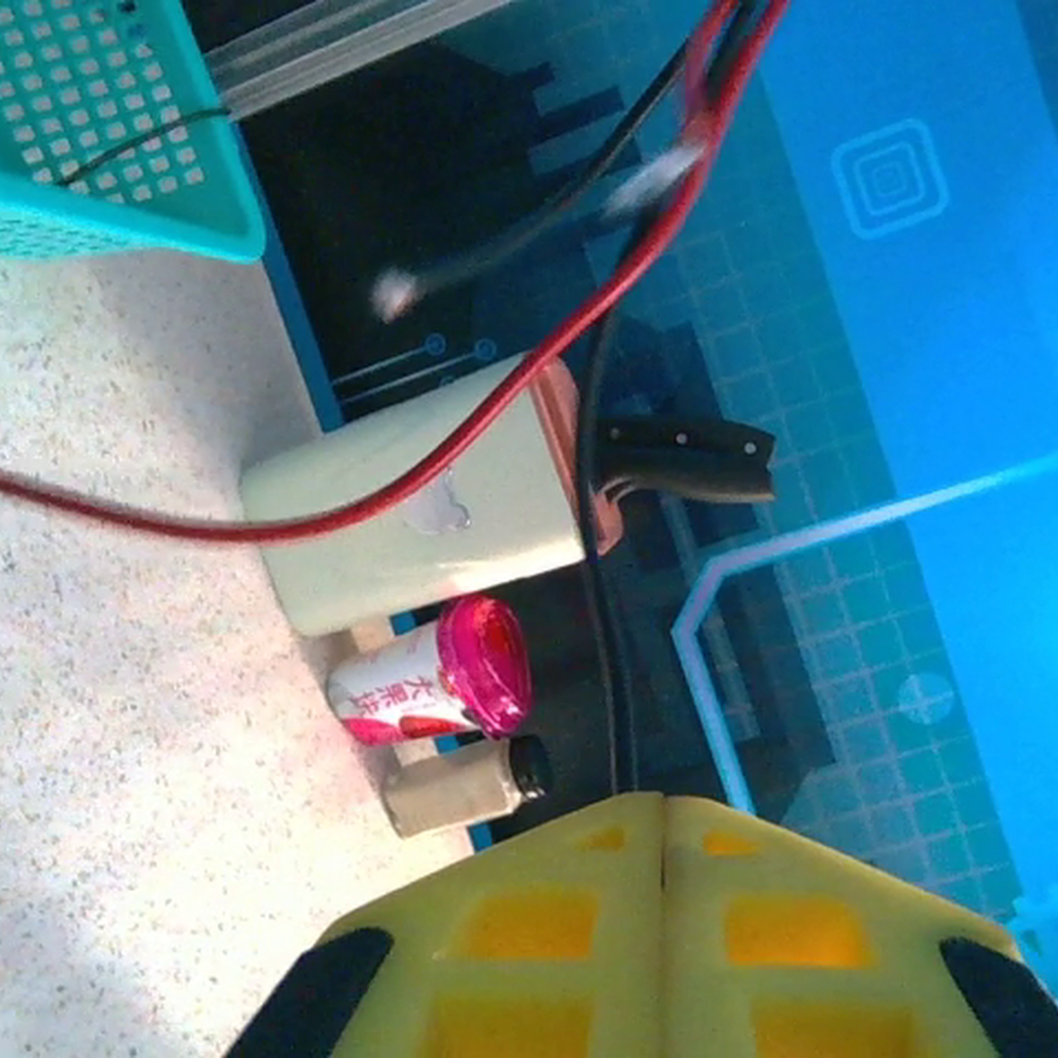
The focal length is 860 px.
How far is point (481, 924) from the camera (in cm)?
6.9
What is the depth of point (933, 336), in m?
0.661
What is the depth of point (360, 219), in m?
0.707
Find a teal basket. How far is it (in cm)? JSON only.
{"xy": [56, 82], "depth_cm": 41.8}
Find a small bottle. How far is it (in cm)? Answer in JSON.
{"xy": [477, 783], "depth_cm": 56.9}
